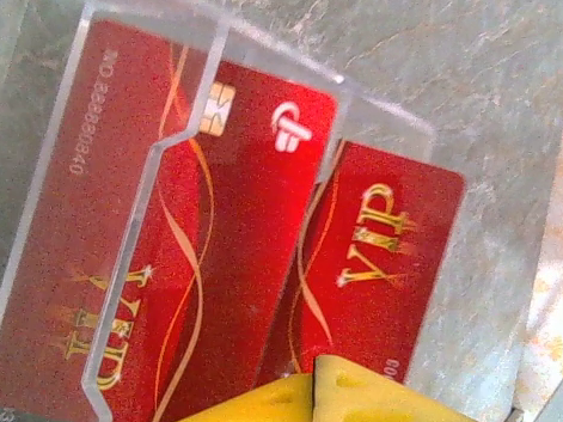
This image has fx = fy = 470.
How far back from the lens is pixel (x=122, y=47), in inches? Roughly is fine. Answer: Its depth is about 4in.
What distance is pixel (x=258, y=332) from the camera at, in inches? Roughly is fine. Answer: It's 4in away.
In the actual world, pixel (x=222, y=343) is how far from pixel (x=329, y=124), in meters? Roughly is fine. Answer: The distance is about 0.05m.
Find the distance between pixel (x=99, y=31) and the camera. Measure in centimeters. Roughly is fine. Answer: 10cm from the camera.
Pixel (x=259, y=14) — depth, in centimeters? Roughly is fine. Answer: It's 15cm away.
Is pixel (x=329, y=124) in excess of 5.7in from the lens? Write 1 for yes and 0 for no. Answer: 0
